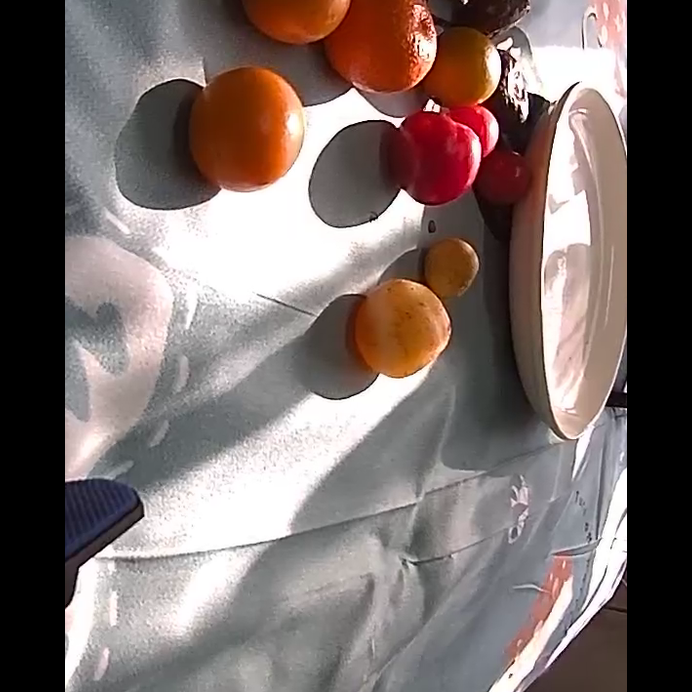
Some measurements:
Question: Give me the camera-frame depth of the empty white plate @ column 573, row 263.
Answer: roughly 44.4 cm

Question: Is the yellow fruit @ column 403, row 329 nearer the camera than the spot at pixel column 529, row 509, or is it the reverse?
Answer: the yellow fruit @ column 403, row 329

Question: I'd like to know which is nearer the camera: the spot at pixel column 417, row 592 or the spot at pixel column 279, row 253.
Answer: the spot at pixel column 279, row 253

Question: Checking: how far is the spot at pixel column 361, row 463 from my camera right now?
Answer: roughly 25.4 cm

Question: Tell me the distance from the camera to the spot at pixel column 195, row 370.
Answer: roughly 17.4 cm

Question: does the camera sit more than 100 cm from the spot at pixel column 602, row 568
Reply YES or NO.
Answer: NO

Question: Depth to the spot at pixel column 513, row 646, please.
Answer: roughly 45.3 cm

